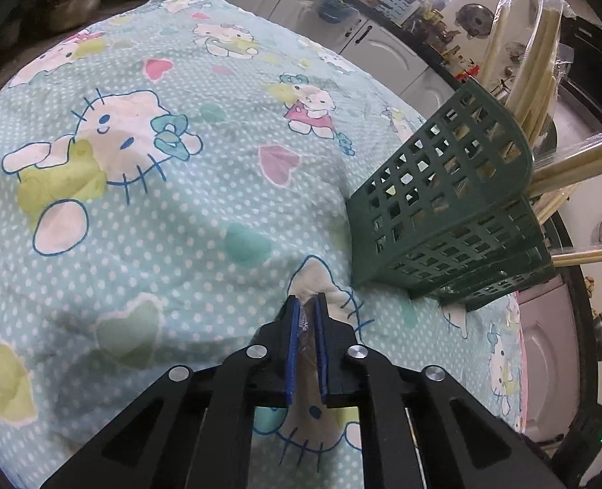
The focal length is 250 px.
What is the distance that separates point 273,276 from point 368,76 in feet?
1.532

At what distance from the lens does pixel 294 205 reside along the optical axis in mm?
142

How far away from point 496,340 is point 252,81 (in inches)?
15.58

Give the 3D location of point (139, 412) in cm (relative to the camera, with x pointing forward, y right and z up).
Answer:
(4.5, -4.3, -4.5)

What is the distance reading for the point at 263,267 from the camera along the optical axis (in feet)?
0.359

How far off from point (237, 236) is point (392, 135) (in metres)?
0.261

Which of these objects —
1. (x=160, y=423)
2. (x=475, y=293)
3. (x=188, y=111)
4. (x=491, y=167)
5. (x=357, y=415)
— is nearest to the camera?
(x=160, y=423)

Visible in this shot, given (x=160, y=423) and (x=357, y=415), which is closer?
(x=160, y=423)

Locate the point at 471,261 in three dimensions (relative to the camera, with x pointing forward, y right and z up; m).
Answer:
(0.121, 0.099, -0.010)

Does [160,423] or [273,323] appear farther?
[273,323]

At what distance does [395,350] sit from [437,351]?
53mm

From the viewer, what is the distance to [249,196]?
12.9 cm

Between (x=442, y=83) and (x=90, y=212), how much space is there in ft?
4.229

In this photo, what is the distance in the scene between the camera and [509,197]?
0.227ft

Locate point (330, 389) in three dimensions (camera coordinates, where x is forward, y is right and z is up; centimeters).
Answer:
(6.3, 0.9, -4.2)

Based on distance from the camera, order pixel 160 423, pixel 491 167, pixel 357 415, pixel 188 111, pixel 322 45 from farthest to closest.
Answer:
pixel 322 45
pixel 188 111
pixel 357 415
pixel 491 167
pixel 160 423

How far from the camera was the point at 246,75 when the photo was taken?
18.3cm

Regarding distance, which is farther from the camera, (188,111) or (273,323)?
(188,111)

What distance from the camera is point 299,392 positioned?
0.319ft

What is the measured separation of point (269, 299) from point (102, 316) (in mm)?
71

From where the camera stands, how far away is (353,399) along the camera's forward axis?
0.203ft

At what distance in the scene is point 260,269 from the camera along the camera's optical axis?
0.355 ft

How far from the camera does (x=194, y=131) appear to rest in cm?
12.8
